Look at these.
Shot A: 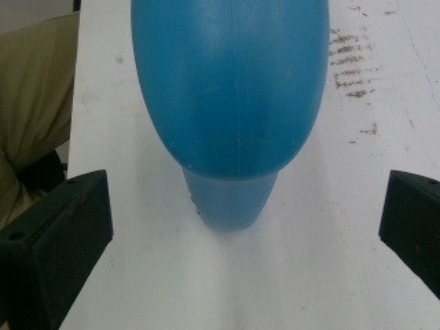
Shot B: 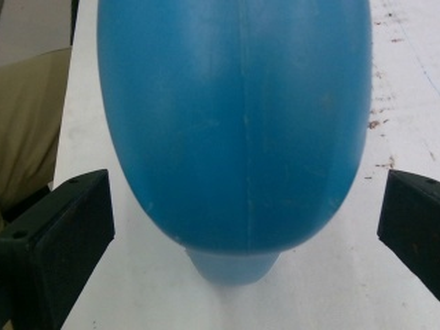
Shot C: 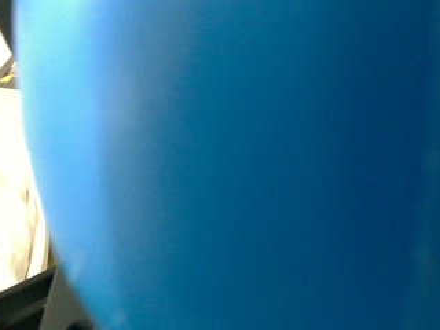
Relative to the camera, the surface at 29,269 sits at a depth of 35.3 centimeters.
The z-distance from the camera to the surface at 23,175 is 38.4 centimeters.
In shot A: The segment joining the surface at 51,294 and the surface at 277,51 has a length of 7.1 centimeters.
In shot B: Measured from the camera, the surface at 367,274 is 18.4 centimeters away.
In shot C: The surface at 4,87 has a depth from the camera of 136.0 centimeters.
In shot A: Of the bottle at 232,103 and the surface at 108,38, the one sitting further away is the surface at 108,38.
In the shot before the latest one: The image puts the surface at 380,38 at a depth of 26.3 centimeters.
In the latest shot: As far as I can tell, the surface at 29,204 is 37.5 centimeters from the camera.
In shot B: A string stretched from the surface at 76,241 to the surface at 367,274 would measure 17.5 centimeters.
